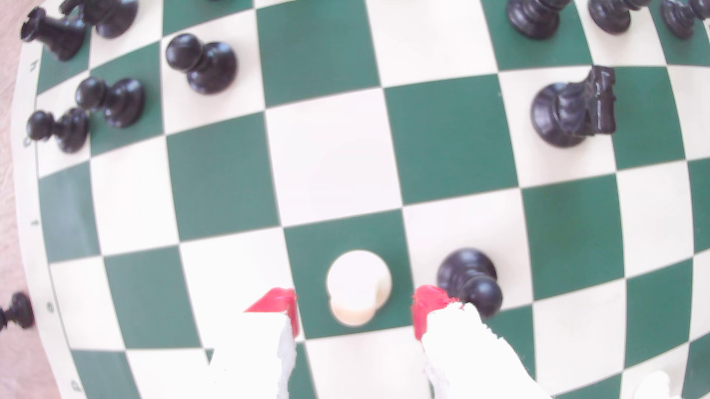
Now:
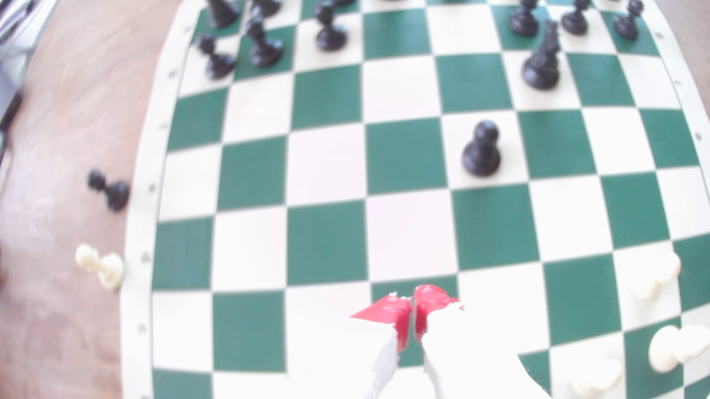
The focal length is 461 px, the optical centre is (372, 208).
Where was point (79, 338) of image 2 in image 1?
out of view
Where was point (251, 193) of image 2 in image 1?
[153, 327]
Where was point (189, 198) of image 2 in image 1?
[89, 326]
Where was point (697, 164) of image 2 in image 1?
out of view
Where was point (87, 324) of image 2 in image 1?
out of view
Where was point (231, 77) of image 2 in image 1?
[88, 144]
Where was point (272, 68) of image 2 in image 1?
[136, 126]
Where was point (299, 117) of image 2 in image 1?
[184, 215]
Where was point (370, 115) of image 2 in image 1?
[283, 212]
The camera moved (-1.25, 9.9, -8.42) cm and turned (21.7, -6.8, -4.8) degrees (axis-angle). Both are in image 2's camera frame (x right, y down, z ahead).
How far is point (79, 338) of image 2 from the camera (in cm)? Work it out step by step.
In image 1: out of view, so can't triangulate
Depth by eye ≈ 19.9 cm
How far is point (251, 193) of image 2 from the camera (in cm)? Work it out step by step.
In image 1: (153, 327)
Lens distortion: too large to triangulate
Depth by eye ≈ 21.5 cm
